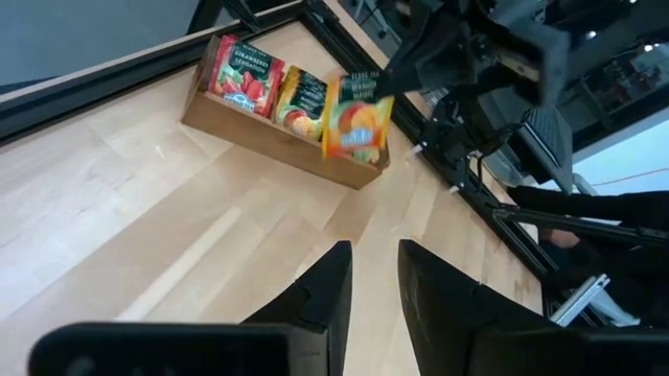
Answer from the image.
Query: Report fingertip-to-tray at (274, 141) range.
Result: 295 millimetres
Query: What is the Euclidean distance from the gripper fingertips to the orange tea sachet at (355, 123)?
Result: 214 millimetres
